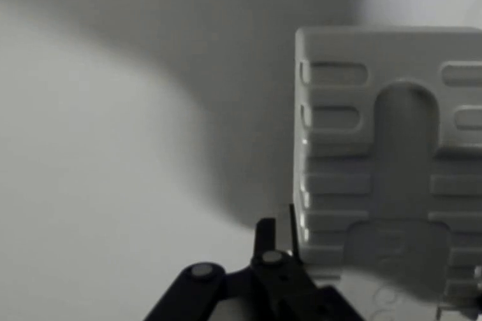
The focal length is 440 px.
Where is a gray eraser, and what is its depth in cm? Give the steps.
Position in the image: (403, 159)
Endpoints: (399, 286), (403, 29)
Apparent size = sqrt((403 - 399)^2 + (286 - 29)^2) = 257 px
Actual size ≈ 7.4 cm
Distance from the camera = focal length * actual size / apparent size = 440 * 7.4 / 257 = 12.7 cm
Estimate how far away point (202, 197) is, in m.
0.251
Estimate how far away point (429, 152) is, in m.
0.122
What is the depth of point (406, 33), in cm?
11.7
